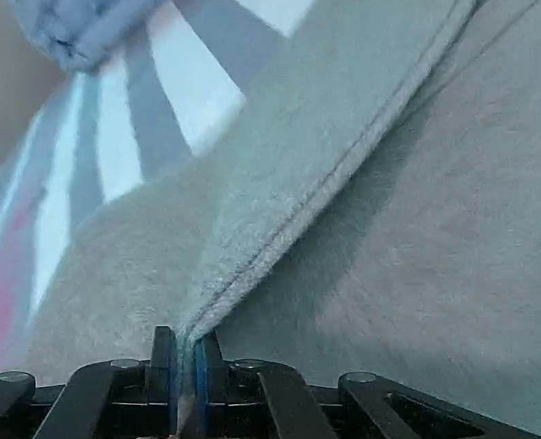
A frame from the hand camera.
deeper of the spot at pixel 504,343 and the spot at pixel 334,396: spot at pixel 504,343
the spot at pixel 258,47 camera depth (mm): 343
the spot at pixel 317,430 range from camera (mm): 72
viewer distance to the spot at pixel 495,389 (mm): 121
